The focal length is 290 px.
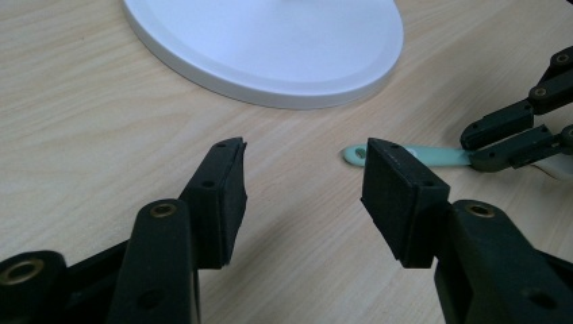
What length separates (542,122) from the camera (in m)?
0.238

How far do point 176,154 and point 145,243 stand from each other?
0.296 feet

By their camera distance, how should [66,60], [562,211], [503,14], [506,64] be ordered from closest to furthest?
1. [66,60]
2. [562,211]
3. [506,64]
4. [503,14]

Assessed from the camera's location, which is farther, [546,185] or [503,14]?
[503,14]

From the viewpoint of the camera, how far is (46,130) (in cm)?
13.6

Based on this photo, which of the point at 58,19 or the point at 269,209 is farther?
the point at 58,19

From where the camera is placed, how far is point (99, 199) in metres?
0.127

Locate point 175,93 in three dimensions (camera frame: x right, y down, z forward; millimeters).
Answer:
(-62, -38, 164)

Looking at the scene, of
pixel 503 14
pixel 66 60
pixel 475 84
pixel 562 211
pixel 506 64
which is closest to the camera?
pixel 66 60

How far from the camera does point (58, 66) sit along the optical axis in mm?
155

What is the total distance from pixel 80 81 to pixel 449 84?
0.253 m

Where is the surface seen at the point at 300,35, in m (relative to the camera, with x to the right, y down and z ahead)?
(0.011, -0.086, 0.199)

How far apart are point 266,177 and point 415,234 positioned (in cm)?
8.6

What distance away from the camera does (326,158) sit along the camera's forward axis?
16.7 cm

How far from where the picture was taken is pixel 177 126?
0.505ft

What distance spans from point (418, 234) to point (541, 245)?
0.510 ft

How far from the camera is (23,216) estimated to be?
11.7 cm

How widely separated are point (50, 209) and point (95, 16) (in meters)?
0.124

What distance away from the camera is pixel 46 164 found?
5.08 inches

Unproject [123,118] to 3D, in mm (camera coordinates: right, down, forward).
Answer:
(-83, -22, 149)

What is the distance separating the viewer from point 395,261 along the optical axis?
0.479 feet

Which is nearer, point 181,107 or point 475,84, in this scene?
point 181,107

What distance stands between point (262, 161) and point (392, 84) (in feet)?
0.398
